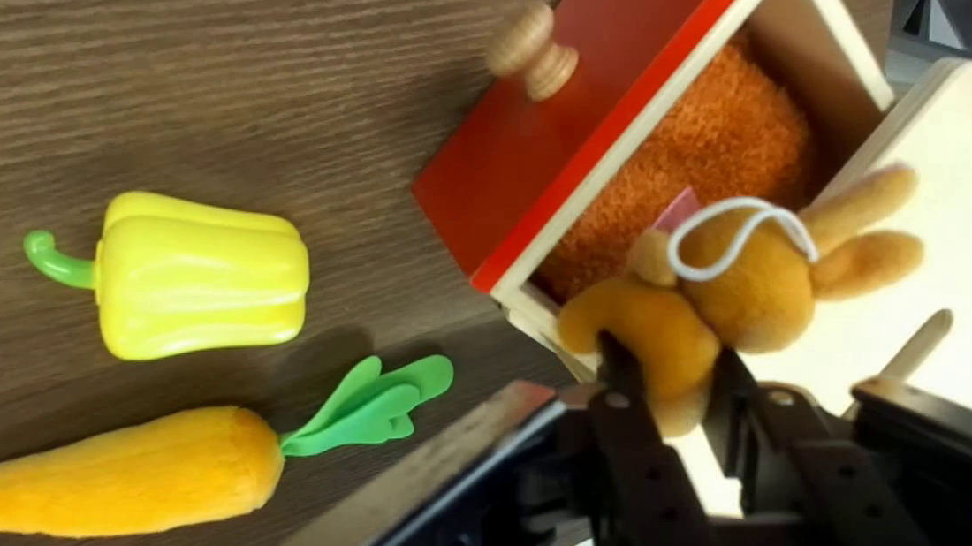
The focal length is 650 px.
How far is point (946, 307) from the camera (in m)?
0.22
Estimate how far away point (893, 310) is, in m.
0.21
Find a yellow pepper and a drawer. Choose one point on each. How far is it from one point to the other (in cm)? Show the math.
Yellow pepper: pixel (203, 276), depth: about 19.1 cm
Drawer: pixel (560, 125), depth: about 18.2 cm
Difference in the image plane: about 11.3 cm
Depth difference = 19.1 - 18.2 = 0.9 cm
Total distance = sqrt(difference in the image plane^2 + depth difference^2) = sqrt(11.3^2 + 0.9^2) = 11.3 cm
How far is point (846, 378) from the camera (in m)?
0.22
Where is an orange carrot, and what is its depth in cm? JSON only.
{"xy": [145, 471], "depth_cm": 22.5}
